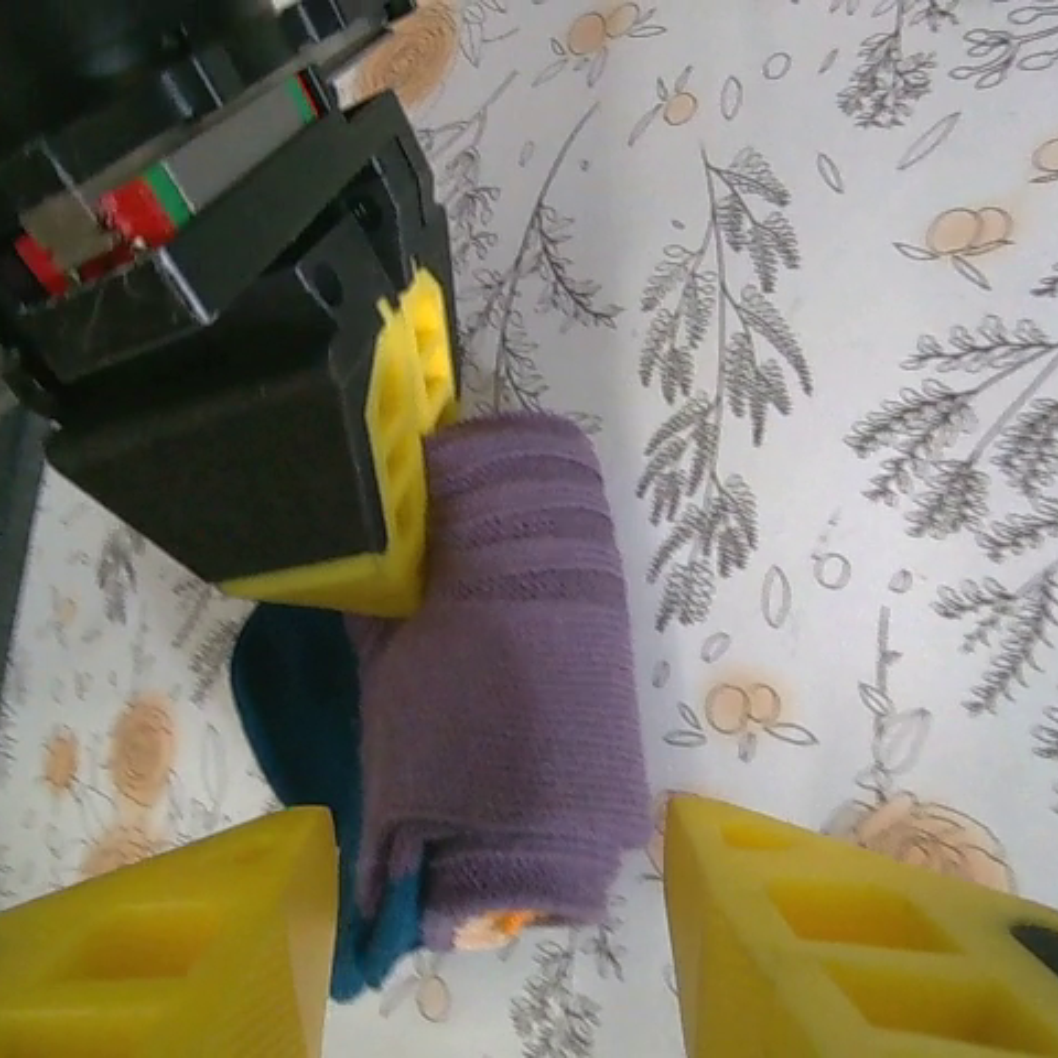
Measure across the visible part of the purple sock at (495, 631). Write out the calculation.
Actual size: about 8.1 cm
Edges: (489, 420), (505, 911)
Size in pixels = sqrt((505 - 489)^2 + (911 - 420)^2) = 491 px
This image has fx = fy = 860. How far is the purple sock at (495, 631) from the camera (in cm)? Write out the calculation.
Depth = focal length * actual size / size in pixels = 860 * 8.1 / 491 = 14.2 cm
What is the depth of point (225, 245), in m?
0.093
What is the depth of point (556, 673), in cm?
13.8
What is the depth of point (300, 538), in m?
0.138
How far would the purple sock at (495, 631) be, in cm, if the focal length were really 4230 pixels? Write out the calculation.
Depth = focal length * actual size / size in pixels = 4230 * 8.1 / 491 = 69.8 cm
